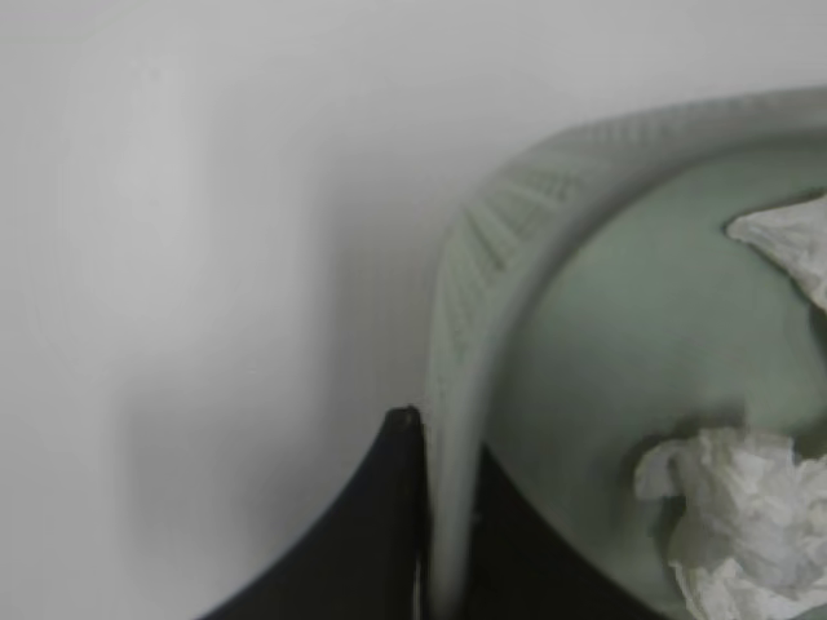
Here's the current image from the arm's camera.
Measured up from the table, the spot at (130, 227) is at 0.0 in.
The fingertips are 1.8 in off the table.
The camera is 6.2 in above the table.
